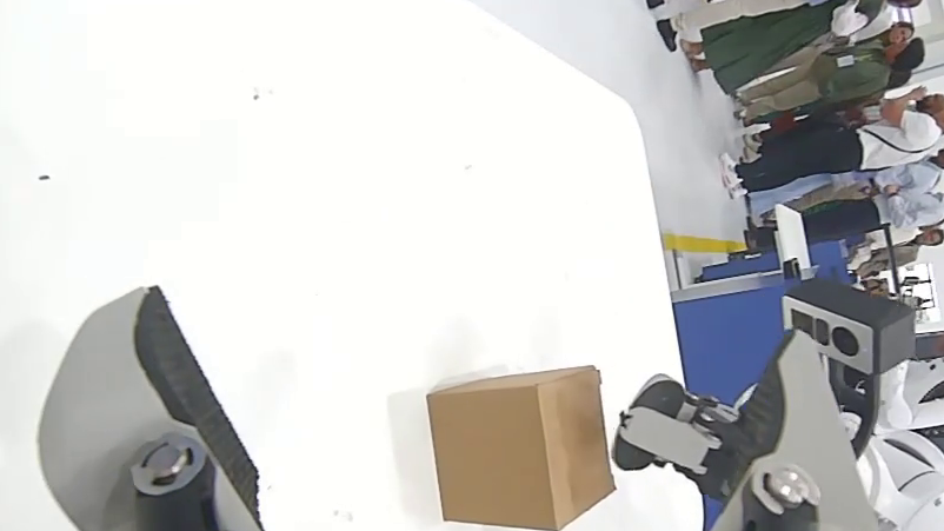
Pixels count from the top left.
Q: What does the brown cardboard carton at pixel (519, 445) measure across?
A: Roughly 10.6 centimetres.
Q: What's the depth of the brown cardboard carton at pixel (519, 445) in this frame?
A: Approximately 31.6 centimetres.
